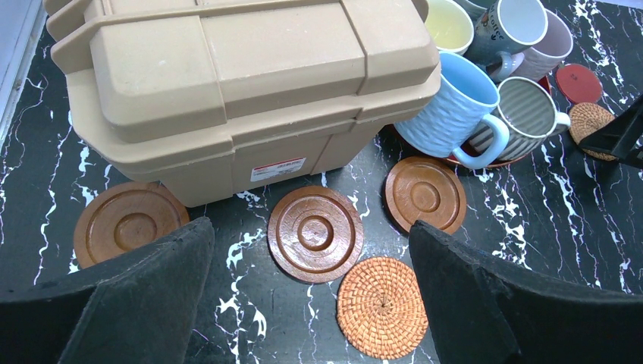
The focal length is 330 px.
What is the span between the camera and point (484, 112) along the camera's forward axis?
0.350 metres

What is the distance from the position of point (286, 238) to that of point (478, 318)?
0.287m

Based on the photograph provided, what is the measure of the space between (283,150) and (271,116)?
0.073 m

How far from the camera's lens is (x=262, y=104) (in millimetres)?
194

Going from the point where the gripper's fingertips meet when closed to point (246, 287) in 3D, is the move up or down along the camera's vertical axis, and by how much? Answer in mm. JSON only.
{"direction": "down", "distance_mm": 89}

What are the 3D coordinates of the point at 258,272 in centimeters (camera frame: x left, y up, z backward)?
(6.1, -9.4, -35.2)

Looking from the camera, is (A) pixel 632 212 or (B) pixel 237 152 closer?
(B) pixel 237 152

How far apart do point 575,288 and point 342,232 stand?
306mm

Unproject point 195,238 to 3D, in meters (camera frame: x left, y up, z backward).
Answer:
(0.047, -0.021, -0.128)

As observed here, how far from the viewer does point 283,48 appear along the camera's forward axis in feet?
0.616

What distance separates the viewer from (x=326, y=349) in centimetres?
33.9

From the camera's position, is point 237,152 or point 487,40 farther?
point 487,40

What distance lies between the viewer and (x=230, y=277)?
0.345 meters

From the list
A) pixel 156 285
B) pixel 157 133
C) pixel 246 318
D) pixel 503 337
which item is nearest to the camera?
pixel 503 337

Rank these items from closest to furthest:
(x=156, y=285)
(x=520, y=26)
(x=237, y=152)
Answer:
(x=156, y=285)
(x=237, y=152)
(x=520, y=26)

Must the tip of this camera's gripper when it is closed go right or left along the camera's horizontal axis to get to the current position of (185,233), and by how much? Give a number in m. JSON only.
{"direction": "left", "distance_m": 0.046}

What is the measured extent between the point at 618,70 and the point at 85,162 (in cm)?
83.5

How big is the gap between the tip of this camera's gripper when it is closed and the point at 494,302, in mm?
85

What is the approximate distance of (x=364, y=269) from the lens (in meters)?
0.369

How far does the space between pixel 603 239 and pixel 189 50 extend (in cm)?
56.3

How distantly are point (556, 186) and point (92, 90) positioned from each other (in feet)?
1.815

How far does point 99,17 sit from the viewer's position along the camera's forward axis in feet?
0.554

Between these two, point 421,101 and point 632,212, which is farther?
point 632,212

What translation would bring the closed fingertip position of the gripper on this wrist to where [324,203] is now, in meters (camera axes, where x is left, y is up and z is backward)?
(-0.012, -0.004, -0.234)

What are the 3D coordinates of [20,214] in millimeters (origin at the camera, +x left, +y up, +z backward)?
(297, -30, -326)

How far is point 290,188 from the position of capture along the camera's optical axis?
388 mm

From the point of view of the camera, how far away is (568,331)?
57 millimetres
